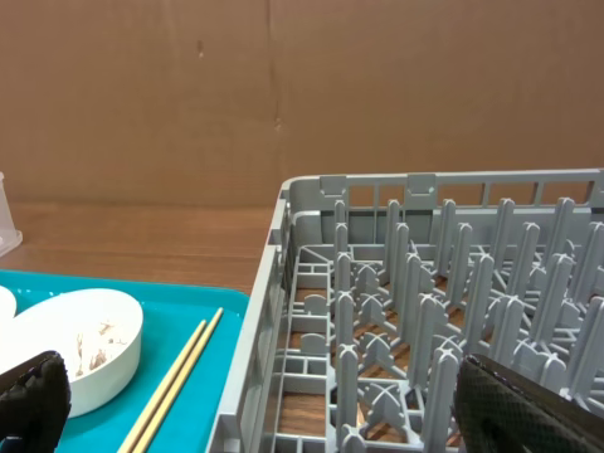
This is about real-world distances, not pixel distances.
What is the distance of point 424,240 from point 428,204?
0.047 m

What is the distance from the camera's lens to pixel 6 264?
1.681 feet

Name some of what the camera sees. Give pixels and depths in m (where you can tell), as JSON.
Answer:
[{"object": "chopsticks", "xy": [176, 370], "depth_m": 0.331}, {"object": "rack wall", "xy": [264, 329]}]

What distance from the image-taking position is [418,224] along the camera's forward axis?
47.7 cm

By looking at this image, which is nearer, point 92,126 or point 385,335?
point 385,335

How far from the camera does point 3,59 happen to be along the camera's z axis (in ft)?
1.989

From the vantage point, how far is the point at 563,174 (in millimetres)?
431

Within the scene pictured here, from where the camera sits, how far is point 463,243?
372mm

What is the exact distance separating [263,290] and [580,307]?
0.291 m

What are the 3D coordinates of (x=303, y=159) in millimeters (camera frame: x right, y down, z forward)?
(1, -99, 606)

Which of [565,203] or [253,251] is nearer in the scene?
[565,203]

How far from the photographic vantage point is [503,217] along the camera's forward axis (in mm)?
427

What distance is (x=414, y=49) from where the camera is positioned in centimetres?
52.0

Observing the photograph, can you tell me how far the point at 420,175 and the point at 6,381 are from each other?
1.393 ft

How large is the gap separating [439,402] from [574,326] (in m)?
0.194

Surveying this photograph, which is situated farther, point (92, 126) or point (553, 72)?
point (92, 126)

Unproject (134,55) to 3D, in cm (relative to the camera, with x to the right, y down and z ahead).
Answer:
(-24.7, -25.1, 57.4)

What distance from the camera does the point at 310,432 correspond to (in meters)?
0.292
